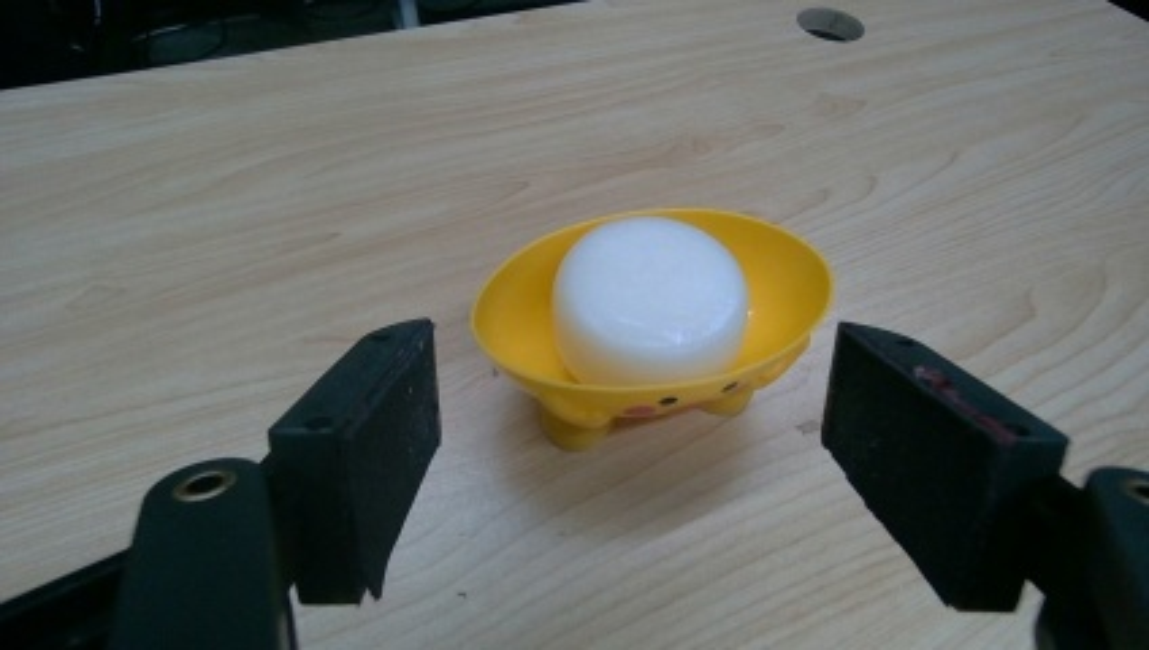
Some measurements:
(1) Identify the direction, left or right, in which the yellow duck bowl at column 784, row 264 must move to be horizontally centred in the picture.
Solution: Left
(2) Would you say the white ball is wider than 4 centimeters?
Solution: Yes
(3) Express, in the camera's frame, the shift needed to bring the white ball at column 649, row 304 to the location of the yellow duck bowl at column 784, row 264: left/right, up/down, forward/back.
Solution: Right: 5.6 centimeters, up: 1.6 centimeters and forward: 3.6 centimeters
